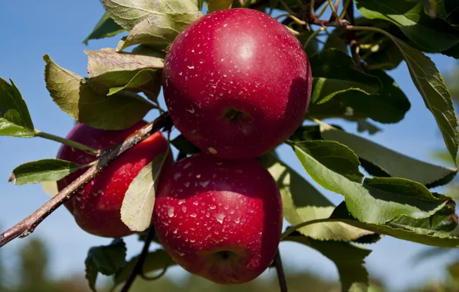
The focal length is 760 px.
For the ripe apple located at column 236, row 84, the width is 0.08 m.
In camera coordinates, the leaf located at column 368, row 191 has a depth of 0.39 m.
